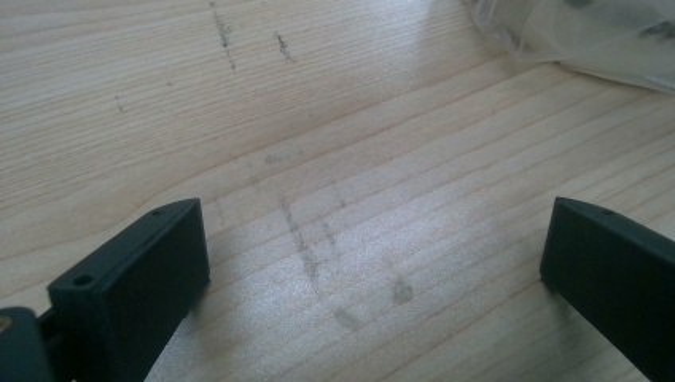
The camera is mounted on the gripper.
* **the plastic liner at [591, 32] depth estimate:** 15.1 centimeters.
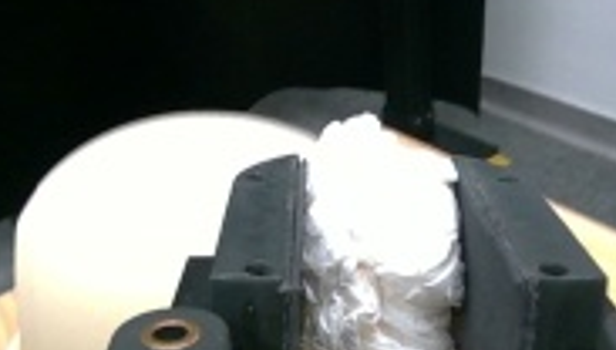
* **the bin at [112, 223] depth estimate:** 16.1 centimeters.
